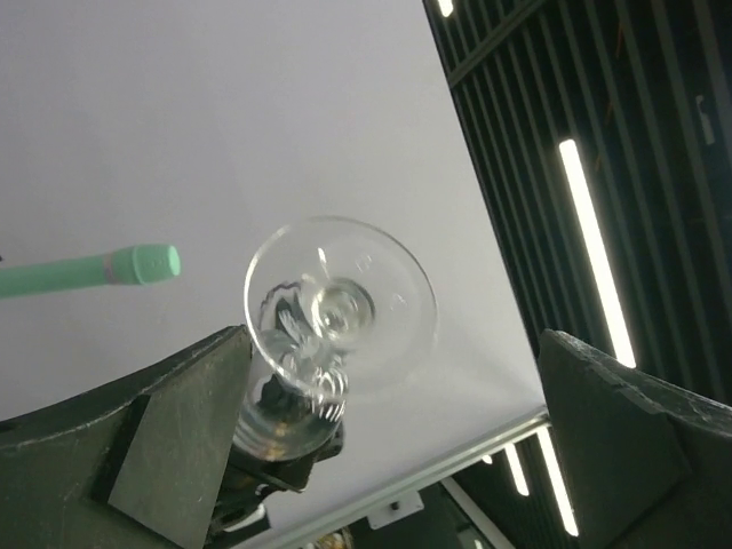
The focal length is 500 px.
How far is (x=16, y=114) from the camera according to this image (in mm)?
781

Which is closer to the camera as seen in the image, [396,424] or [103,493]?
[103,493]

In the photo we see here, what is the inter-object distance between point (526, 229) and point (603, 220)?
631mm

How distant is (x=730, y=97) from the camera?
1540mm

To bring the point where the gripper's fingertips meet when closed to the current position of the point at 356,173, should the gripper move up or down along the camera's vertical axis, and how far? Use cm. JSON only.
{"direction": "up", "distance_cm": 20.1}

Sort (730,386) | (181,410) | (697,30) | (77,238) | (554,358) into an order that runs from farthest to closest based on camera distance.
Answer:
(730,386), (697,30), (77,238), (554,358), (181,410)

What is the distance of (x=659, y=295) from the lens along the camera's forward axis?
86.78 inches

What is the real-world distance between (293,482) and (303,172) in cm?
61.6

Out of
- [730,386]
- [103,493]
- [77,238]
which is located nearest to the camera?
[103,493]

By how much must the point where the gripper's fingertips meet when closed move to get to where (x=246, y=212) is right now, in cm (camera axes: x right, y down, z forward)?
(-20.8, -12.4, 70.4)

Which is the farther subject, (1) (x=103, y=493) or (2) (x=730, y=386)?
(2) (x=730, y=386)

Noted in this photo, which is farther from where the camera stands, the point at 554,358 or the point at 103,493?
the point at 554,358

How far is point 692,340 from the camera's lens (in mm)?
2061

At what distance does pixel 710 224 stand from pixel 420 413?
1.51 m

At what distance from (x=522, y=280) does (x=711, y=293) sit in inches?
50.29

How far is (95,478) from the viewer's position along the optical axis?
0.255 ft

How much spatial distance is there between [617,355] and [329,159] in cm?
217.1

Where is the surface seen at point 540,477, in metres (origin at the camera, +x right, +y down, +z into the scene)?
(1.329, 1.546, 3.652)

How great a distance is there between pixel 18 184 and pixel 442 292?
705 millimetres

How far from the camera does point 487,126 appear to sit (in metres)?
2.96

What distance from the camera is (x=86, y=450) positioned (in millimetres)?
75

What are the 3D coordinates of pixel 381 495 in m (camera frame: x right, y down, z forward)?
(0.029, 0.392, 0.872)

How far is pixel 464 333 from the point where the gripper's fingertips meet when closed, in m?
0.81

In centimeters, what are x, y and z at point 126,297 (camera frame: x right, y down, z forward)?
(-38.0, 3.8, 81.2)

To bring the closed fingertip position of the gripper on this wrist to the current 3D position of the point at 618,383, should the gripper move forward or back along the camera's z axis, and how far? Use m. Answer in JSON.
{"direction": "back", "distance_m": 0.054}

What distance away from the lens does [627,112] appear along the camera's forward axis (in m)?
1.98

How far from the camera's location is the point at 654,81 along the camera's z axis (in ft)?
5.99
